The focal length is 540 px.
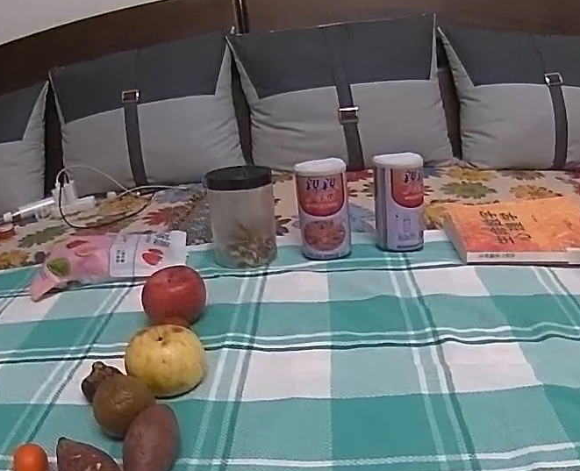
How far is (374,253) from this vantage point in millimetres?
697

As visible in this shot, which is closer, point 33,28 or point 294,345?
point 294,345

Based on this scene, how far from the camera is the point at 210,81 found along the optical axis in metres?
1.479

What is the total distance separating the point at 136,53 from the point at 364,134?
69.9 cm

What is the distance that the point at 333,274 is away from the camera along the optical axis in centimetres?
64.3

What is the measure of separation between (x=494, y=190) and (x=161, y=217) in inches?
31.02

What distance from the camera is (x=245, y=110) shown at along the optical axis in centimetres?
154.8

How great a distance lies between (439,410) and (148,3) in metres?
1.568

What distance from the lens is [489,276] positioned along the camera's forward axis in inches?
23.80

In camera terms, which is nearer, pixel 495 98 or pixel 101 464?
pixel 101 464

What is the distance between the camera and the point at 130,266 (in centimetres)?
67.7

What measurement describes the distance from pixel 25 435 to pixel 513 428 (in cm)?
39.5

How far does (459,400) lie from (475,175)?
1070 millimetres

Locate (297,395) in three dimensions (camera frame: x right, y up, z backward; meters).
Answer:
(0.007, -0.128, -0.422)

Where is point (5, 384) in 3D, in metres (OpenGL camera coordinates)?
(-0.284, -0.139, -0.471)

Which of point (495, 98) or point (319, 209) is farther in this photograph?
point (495, 98)

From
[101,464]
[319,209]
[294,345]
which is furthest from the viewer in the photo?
[319,209]

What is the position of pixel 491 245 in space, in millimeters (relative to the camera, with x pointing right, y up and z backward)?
(250, -2, -642)

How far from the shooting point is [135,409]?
0.375 m

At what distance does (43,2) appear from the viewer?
63.73 inches

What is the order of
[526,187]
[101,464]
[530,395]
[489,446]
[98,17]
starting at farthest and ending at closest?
[98,17] → [526,187] → [530,395] → [489,446] → [101,464]

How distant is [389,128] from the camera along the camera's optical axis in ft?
4.744

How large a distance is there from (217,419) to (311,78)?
1.197 meters
